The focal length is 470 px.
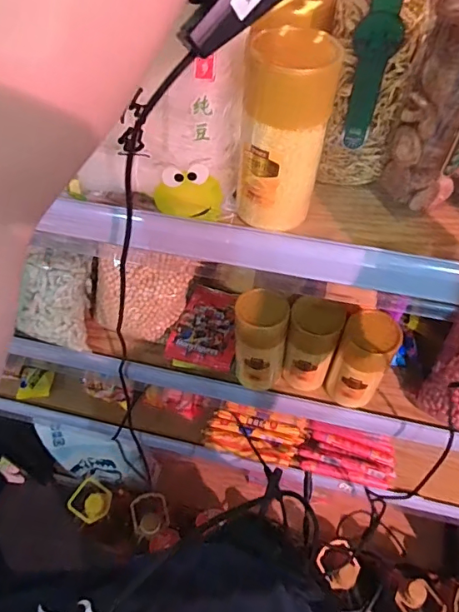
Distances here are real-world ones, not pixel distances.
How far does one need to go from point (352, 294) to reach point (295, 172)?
29.8 centimetres

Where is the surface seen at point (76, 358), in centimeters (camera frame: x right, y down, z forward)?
(-29.4, 10.1, 89.2)

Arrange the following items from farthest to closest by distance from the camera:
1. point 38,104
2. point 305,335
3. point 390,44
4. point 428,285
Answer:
point 305,335, point 428,285, point 390,44, point 38,104

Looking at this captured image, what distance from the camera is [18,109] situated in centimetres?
19.3

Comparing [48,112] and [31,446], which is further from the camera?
[31,446]

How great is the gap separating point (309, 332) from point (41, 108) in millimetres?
413

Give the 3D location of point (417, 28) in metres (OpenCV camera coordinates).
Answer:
(0.131, -0.193, 0.328)

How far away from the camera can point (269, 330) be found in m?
0.544

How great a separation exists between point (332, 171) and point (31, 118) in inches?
11.54

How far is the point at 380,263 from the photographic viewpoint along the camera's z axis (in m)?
0.386

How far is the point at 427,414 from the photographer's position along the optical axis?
2.004ft

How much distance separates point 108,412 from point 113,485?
1.688 ft

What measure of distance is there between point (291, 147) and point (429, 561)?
59.29 inches

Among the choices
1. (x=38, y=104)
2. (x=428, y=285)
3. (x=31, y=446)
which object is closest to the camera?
(x=38, y=104)

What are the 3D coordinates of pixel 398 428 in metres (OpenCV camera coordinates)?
(0.224, 0.163, 0.622)

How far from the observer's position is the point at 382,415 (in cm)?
63.3

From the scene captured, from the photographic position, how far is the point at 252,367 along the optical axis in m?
0.596

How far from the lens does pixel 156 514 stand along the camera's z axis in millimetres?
1225

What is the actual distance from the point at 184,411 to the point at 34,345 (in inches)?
12.50

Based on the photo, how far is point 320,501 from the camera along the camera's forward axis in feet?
4.692

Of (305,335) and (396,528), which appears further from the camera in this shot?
(396,528)

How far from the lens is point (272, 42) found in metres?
0.313
